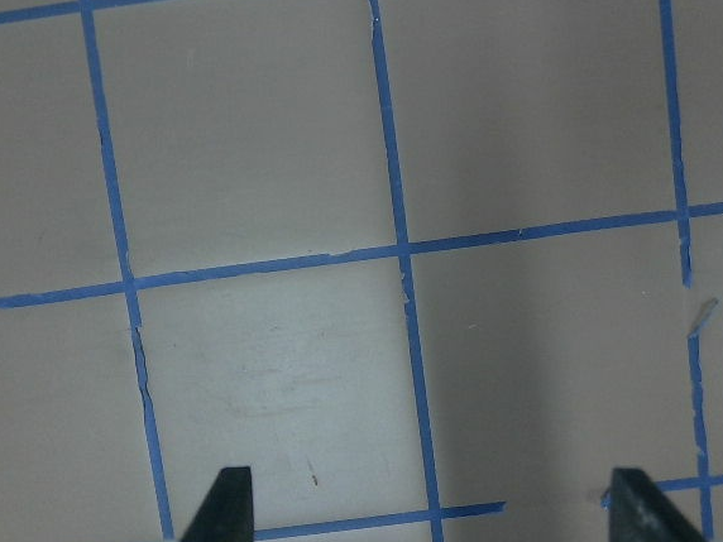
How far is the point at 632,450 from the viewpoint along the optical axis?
511 mm

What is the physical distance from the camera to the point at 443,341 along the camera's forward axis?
51.0cm

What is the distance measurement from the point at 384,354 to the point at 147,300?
0.697 ft

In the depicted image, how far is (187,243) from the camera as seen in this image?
51.2 cm

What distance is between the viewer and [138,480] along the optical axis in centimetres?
53.1

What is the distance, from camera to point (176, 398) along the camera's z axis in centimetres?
52.3

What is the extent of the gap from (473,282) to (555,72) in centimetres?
19.0

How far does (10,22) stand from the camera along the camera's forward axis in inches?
19.78

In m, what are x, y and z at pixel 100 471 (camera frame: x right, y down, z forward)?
(-0.233, 0.180, 0.531)

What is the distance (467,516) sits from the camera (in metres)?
0.522

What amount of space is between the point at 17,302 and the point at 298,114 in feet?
0.972

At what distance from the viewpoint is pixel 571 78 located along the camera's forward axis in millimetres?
488

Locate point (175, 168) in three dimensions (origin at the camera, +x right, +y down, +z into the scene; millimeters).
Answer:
(-159, -88, 507)

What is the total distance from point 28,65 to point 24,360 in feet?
0.836

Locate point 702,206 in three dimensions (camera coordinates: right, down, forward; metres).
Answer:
(0.292, -0.055, 0.492)

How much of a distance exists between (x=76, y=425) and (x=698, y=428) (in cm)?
55.1

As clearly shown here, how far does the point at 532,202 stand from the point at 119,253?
359 mm

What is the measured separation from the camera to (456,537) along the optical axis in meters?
0.524
